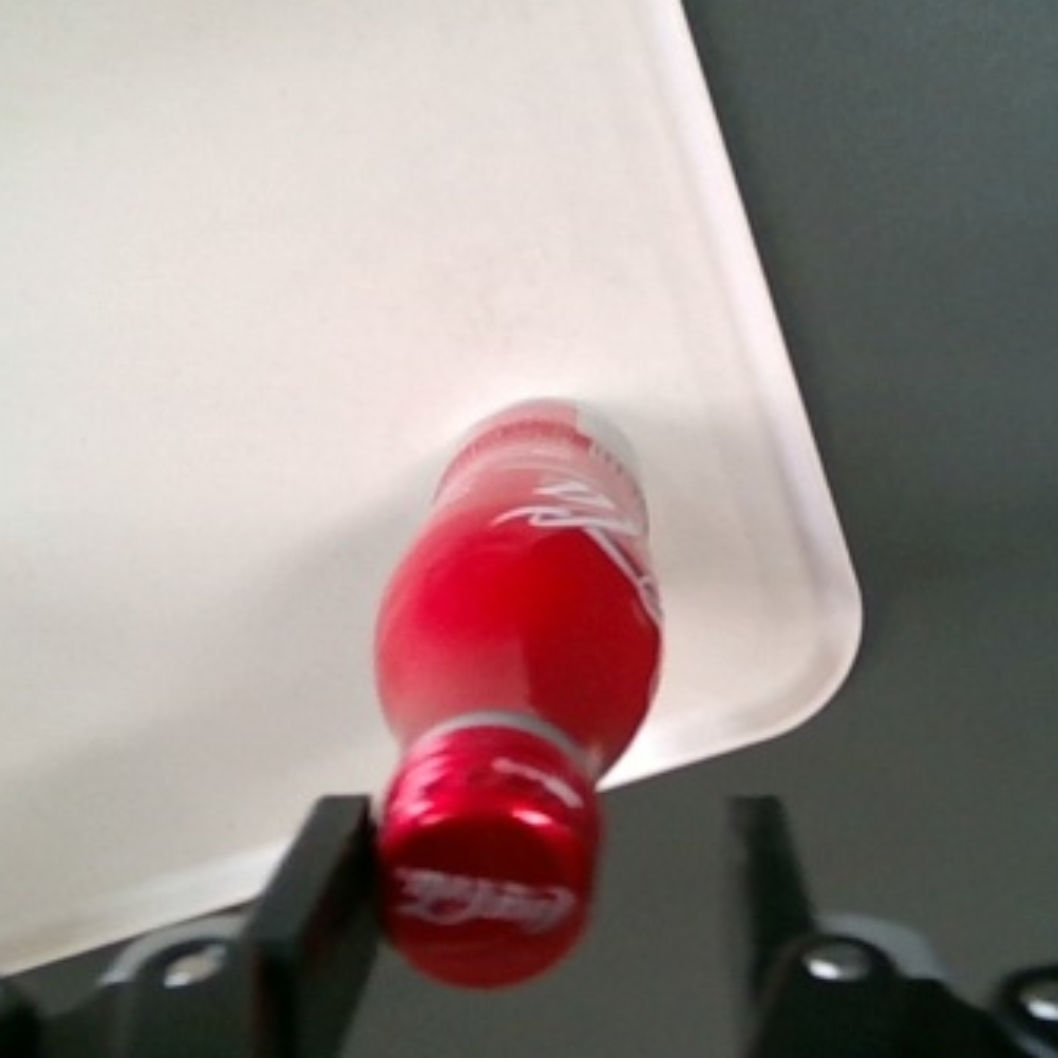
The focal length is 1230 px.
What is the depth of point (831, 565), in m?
0.306
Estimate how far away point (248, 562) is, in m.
0.301
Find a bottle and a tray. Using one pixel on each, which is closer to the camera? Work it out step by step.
Bottle: pixel (521, 616), depth ≈ 17.4 cm
Tray: pixel (55, 245), depth ≈ 28.6 cm
Comparison: 17.4 < 28.6
Closer to the camera: bottle
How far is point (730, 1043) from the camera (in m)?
0.326
